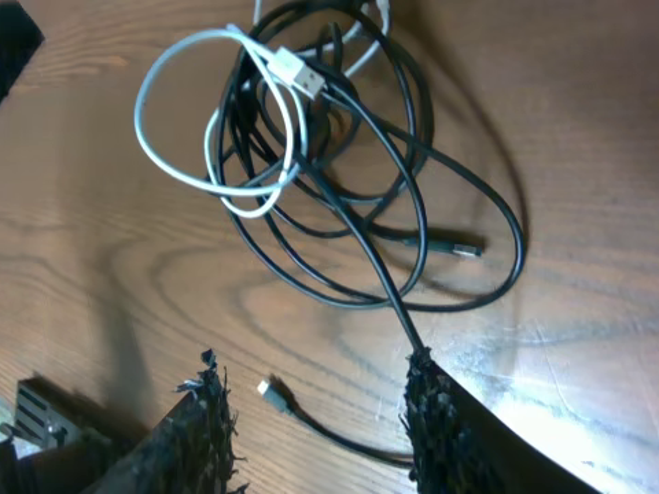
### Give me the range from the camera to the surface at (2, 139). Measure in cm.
Its depth is about 64.3 cm.

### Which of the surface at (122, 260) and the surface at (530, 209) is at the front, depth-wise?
That's the surface at (530, 209).

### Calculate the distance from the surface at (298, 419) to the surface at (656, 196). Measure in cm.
Close to 25.4 cm.

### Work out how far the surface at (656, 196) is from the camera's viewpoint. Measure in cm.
It's roughly 21.5 cm from the lens.

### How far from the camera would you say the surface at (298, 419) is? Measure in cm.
Depth: 32.3 cm.

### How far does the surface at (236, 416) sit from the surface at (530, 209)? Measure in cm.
I get 26.8 cm.

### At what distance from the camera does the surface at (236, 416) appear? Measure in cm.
Looks like 35.9 cm.

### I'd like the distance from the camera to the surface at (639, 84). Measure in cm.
22.0 cm from the camera.

